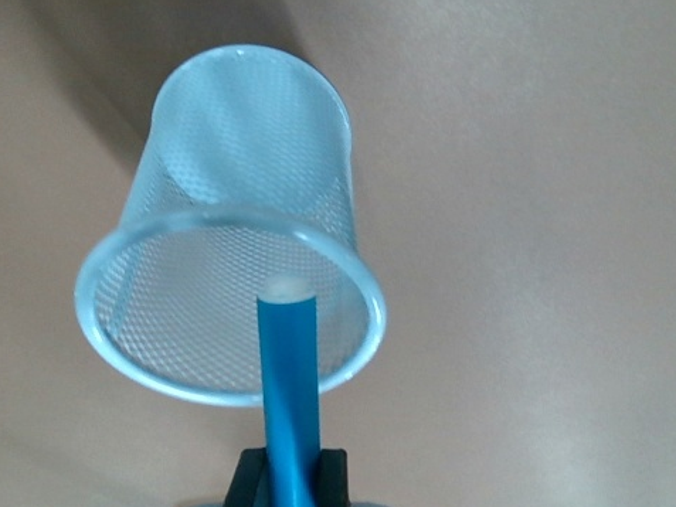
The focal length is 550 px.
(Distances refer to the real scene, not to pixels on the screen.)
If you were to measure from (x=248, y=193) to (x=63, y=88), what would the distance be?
11.4 centimetres

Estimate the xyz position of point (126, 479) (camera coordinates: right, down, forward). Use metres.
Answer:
(-0.176, 0.188, 0.442)

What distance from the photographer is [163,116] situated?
0.588 feet

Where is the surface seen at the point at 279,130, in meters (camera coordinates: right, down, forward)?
(-0.017, -0.036, 0.165)

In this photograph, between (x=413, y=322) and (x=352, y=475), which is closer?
(x=413, y=322)

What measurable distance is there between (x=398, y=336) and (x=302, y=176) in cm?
18.2

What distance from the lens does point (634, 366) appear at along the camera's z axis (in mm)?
343

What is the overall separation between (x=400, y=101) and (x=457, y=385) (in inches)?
8.19

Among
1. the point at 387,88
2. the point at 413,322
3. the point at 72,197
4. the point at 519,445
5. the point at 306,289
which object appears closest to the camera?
the point at 306,289

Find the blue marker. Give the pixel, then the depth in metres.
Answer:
(291, 418), 0.135 metres

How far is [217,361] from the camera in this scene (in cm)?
19.4

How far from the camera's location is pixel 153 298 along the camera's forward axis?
0.19 m

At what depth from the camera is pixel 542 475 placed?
0.45m

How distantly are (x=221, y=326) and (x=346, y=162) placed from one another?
3.00 inches

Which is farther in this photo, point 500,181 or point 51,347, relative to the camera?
point 51,347

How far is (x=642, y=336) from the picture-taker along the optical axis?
322 mm

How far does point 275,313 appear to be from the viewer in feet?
0.43

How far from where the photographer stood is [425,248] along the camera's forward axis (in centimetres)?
26.9
